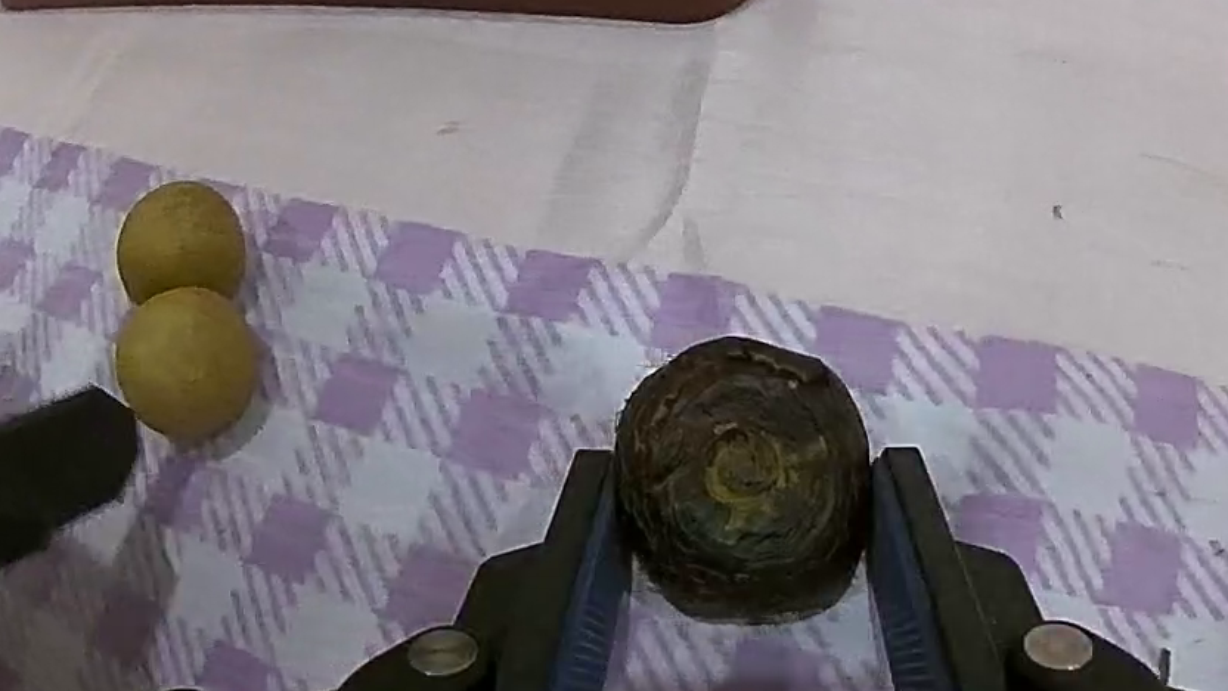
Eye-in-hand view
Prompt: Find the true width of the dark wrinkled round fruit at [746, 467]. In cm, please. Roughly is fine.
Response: 3 cm

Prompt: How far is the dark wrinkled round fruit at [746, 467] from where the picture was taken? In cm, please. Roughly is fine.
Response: 11 cm

